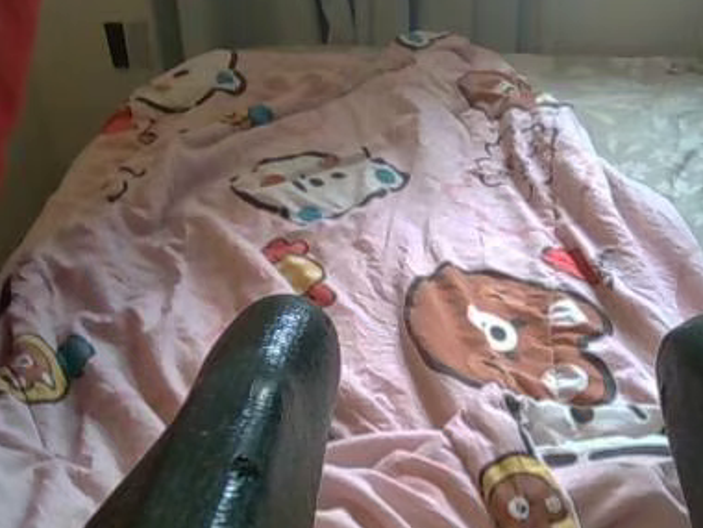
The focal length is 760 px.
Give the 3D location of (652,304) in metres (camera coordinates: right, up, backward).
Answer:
(0.260, -0.035, -0.611)

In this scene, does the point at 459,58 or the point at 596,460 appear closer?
the point at 596,460

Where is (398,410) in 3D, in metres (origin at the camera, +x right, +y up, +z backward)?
(0.033, -0.101, -0.506)

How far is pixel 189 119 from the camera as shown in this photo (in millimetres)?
949

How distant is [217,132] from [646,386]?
0.584 metres

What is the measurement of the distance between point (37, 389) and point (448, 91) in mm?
644

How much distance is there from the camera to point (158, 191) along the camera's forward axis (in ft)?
2.564

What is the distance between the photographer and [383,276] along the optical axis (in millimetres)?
669

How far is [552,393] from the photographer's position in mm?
532

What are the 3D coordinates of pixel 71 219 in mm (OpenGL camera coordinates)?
(-261, 41, -736)

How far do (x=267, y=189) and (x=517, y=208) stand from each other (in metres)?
0.265

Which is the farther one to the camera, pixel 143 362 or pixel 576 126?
pixel 576 126

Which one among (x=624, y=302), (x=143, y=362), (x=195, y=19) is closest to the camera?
(x=143, y=362)

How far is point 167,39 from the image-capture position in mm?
1285

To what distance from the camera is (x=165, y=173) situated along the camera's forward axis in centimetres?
81.2

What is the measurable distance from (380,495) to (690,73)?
3.500 ft

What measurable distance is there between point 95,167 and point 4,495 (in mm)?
483

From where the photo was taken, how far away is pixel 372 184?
821 millimetres

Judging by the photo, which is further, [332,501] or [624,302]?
[624,302]

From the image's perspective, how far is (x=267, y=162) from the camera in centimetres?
86.1

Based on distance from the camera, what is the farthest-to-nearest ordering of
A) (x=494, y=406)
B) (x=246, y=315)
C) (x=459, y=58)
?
1. (x=459, y=58)
2. (x=494, y=406)
3. (x=246, y=315)

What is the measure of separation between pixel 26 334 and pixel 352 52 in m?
0.707

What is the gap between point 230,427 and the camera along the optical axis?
0.071 metres
